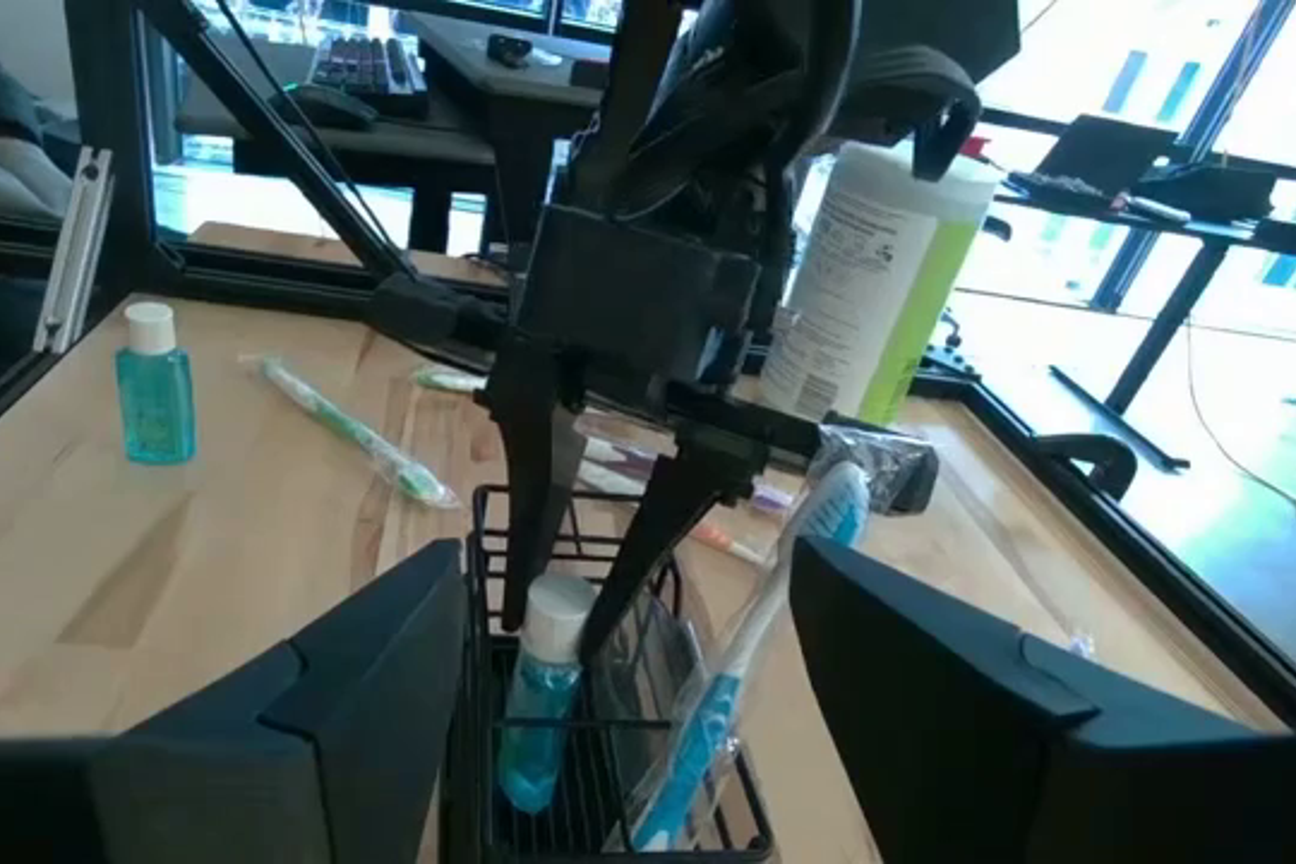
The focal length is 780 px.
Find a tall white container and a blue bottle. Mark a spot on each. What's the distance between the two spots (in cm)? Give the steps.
Tall white container: at (896, 224), depth ≈ 51.4 cm
Blue bottle: at (150, 361), depth ≈ 40.7 cm
Offset in the image plane ≈ 44.9 cm
Depth offset = 51.4 - 40.7 = 10.7 cm
Distance = sqrt(offset in the image plane^2 + depth offset^2) = sqrt(44.9^2 + 10.7^2) = 46.2 cm
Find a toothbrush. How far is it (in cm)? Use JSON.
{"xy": [831, 512], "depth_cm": 20.7}
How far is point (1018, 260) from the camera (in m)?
3.631
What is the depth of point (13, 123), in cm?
129.3
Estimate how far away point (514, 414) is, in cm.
24.7
